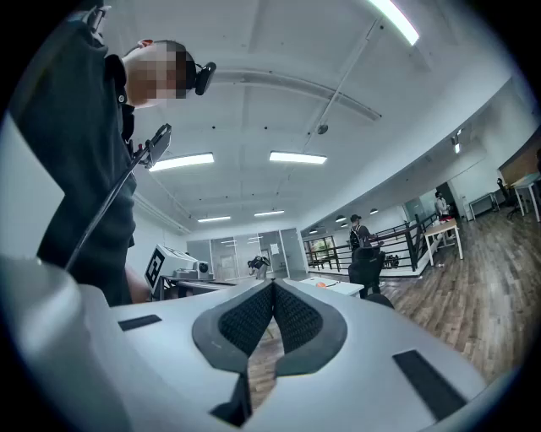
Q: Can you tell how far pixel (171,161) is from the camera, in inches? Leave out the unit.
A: 61.6
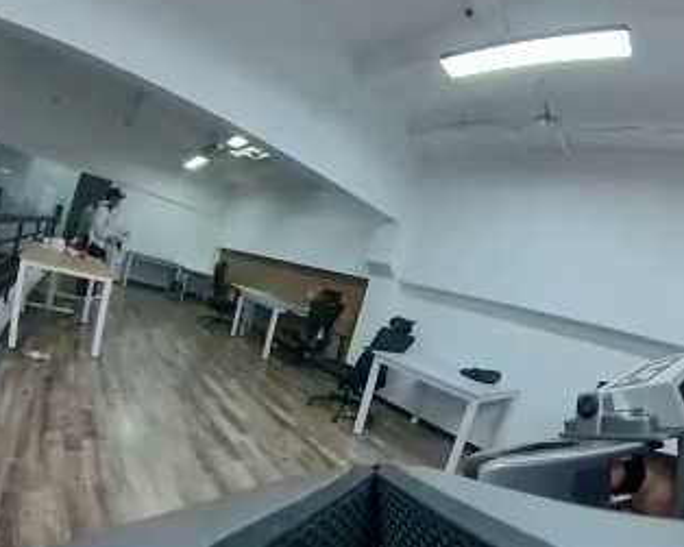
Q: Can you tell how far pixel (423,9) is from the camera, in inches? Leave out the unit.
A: 84.1
